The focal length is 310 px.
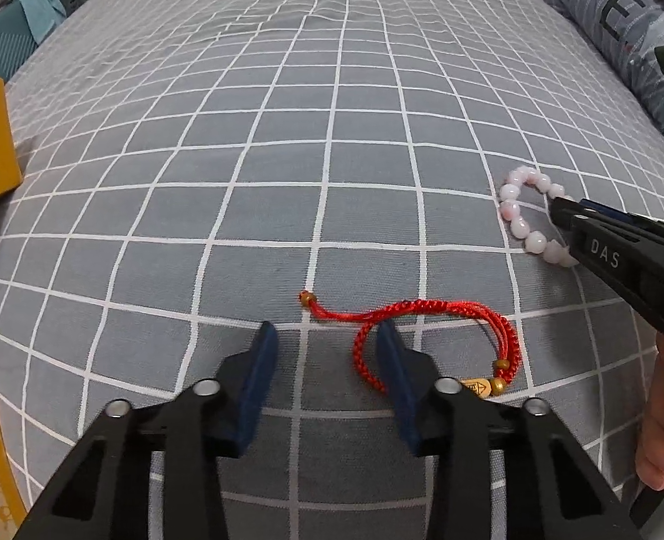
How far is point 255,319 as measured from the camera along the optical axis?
0.121 metres

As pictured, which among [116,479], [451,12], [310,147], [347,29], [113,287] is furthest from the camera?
[451,12]

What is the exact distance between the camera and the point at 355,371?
0.368 feet

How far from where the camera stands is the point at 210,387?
0.075 metres

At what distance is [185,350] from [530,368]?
14.9 centimetres

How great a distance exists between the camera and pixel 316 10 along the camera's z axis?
305 millimetres

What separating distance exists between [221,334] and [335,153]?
0.116 m

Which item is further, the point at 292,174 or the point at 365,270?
the point at 292,174

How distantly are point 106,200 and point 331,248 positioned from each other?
145mm

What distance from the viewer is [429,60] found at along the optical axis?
0.803 feet

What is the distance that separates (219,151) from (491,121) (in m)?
0.200

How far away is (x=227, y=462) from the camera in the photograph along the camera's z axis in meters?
0.094

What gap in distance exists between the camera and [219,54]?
24.4cm

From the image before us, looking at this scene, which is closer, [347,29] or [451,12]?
[347,29]

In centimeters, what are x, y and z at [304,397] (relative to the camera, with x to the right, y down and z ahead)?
(-1.0, 4.8, 10.7)

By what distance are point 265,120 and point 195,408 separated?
0.587 feet

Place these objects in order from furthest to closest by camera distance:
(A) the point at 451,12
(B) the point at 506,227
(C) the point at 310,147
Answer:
(A) the point at 451,12, (C) the point at 310,147, (B) the point at 506,227

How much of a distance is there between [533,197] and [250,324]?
17.6 centimetres

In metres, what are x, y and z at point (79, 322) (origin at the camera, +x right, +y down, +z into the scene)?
(-0.127, 0.028, 0.114)

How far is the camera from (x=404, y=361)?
8.9 centimetres

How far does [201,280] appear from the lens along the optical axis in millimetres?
128

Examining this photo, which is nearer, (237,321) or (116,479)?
(116,479)

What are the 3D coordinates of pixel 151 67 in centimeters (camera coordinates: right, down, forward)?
(-20.2, -22.5, 24.3)
